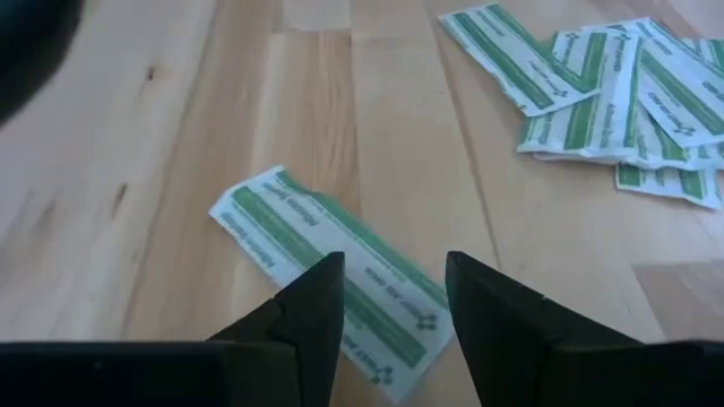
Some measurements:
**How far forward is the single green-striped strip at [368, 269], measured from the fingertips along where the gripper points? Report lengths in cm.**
That'd be 1.1 centimeters.

